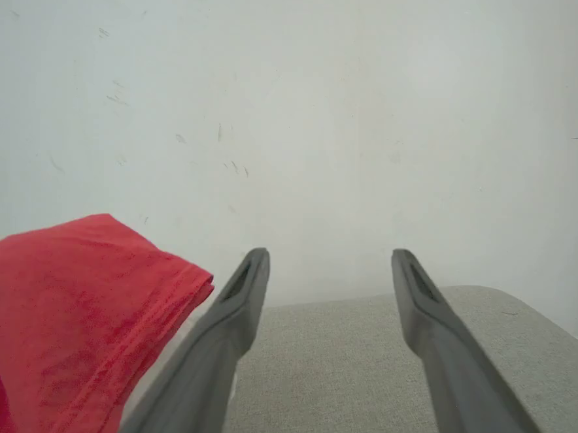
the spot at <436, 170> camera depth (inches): 22
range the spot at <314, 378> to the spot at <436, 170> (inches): 17
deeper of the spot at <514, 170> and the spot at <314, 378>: spot at <514, 170>
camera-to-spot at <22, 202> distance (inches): 23
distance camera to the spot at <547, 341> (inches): 14
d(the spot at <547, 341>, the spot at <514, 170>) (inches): 13
